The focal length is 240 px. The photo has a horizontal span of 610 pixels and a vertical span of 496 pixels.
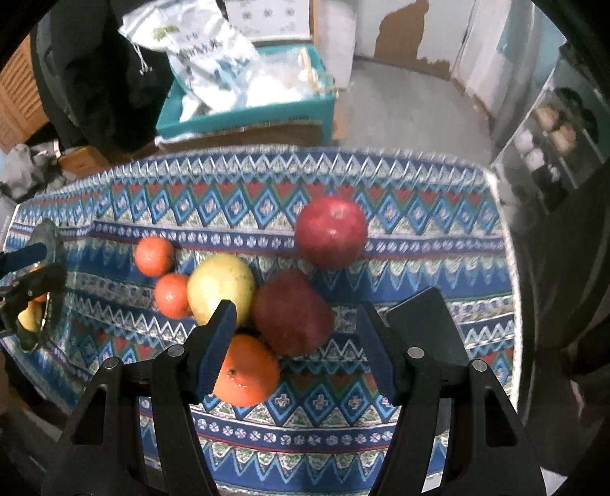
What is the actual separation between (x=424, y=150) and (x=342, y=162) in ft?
2.452

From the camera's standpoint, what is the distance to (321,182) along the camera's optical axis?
265 mm

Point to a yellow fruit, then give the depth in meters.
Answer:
(221, 288), 0.187 meters

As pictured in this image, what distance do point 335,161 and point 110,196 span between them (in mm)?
324

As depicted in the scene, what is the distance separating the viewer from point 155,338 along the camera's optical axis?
0.712 feet

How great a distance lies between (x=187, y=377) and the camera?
0.062 meters

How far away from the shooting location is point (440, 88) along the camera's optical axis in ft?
3.249

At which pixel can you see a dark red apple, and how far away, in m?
(292, 311), 0.171 m

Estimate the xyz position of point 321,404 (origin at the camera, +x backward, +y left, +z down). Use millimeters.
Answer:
(-189, -26, 151)

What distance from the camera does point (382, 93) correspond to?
928 mm

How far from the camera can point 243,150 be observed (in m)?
0.276

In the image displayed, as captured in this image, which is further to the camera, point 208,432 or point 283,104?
point 283,104

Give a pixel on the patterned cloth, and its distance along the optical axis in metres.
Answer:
(290, 431), 0.173 metres

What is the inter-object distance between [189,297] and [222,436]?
0.477 ft

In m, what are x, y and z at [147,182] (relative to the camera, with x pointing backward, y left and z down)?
(-0.274, 0.206, -0.089)

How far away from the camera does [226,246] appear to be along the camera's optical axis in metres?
0.258

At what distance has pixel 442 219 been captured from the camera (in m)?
0.248

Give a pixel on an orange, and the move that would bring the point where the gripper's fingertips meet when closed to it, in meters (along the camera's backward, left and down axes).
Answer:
[248, 372], offset (-0.034, 0.038, 0.062)

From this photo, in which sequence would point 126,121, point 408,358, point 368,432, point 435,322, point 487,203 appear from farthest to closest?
point 126,121
point 487,203
point 435,322
point 368,432
point 408,358

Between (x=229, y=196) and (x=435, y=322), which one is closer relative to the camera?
(x=435, y=322)

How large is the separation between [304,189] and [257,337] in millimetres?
169
